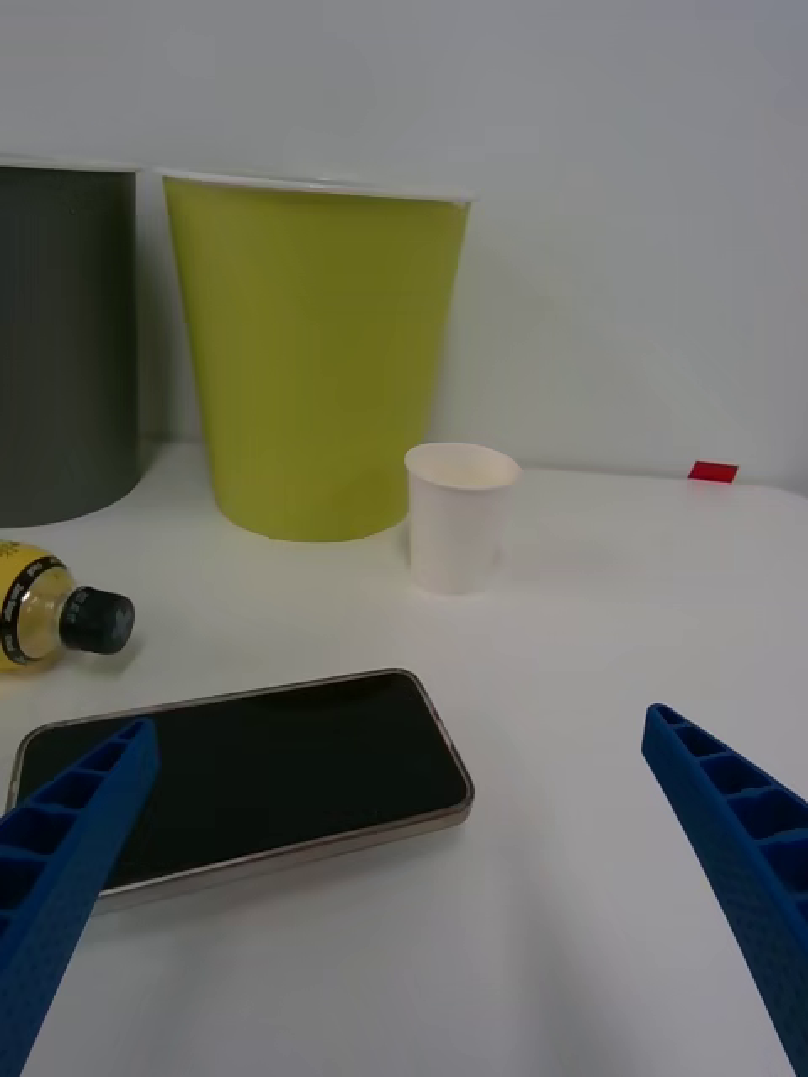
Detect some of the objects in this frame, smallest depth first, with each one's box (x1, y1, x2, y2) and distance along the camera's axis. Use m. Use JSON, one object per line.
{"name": "black smartphone", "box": [8, 670, 473, 895], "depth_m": 0.251}
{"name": "yellow bottle", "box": [0, 538, 135, 671], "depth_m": 0.314}
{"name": "white paper cup", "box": [404, 443, 522, 594], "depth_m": 0.381}
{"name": "lime green bucket", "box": [163, 173, 468, 540], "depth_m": 0.385}
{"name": "dark gray bucket", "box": [0, 158, 140, 530], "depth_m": 0.425}
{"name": "red tape piece", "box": [688, 461, 739, 483], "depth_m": 0.642}

